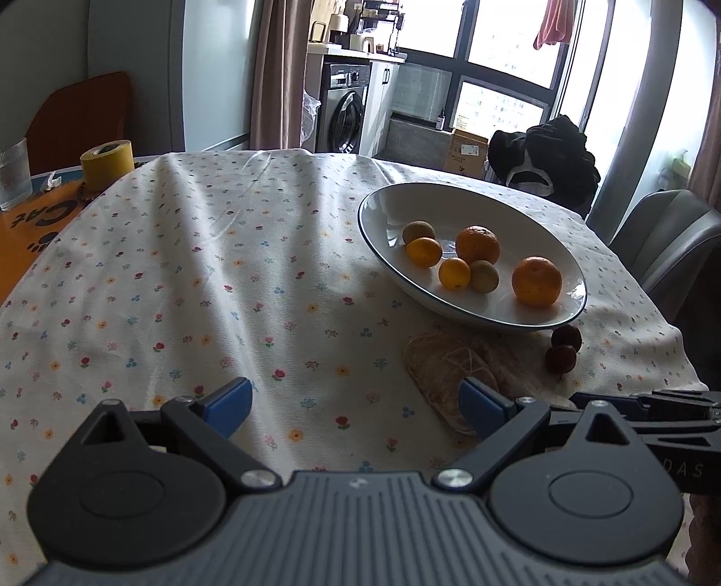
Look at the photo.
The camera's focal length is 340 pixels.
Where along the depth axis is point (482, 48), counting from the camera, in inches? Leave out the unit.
76.2
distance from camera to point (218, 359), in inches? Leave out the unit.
6.9
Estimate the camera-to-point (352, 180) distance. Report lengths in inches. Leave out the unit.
16.0
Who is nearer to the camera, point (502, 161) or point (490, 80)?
point (502, 161)
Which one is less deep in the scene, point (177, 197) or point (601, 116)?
point (177, 197)
